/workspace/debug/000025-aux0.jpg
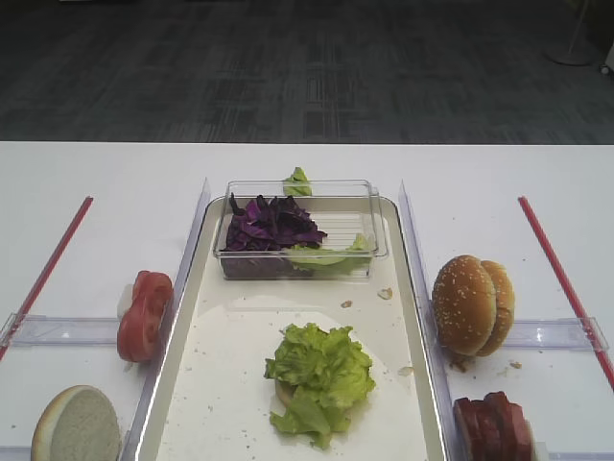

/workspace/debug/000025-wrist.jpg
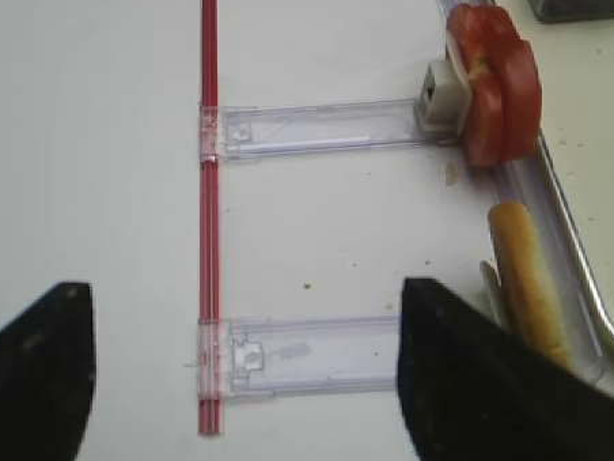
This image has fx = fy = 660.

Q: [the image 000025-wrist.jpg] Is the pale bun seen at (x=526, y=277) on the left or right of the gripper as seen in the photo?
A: right
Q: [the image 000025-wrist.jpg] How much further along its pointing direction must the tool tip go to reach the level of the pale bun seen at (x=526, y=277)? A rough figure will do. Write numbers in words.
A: twelve centimetres
